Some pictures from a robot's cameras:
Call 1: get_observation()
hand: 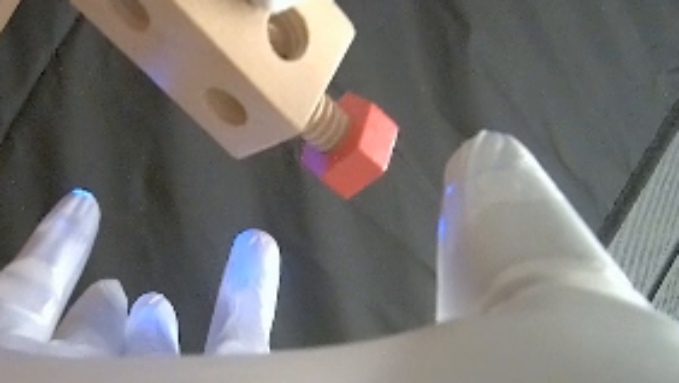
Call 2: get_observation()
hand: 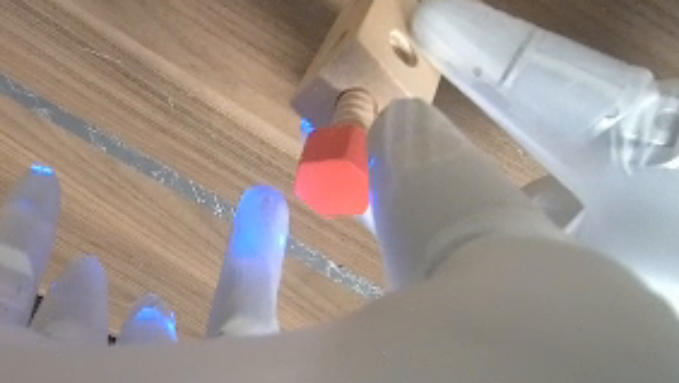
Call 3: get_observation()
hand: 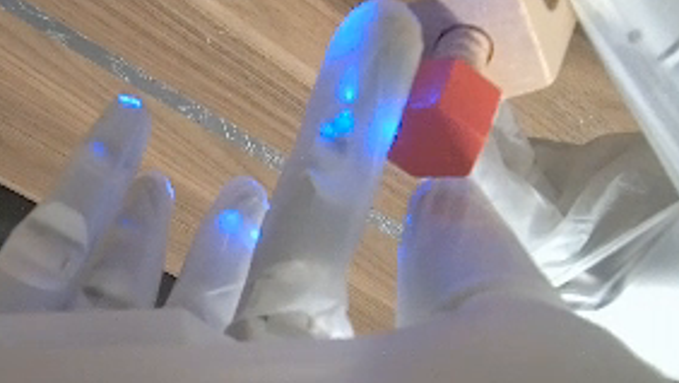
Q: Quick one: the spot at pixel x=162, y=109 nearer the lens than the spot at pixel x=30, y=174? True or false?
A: True
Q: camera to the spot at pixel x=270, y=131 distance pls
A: About 39.2 cm
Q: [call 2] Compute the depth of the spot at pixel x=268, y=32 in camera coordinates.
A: About 33.5 cm
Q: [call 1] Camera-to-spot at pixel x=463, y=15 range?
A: About 80.4 cm
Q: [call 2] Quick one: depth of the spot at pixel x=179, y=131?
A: About 38.4 cm
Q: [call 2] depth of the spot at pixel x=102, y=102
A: About 37.9 cm
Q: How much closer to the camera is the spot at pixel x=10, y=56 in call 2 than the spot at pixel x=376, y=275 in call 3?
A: 14.3 cm
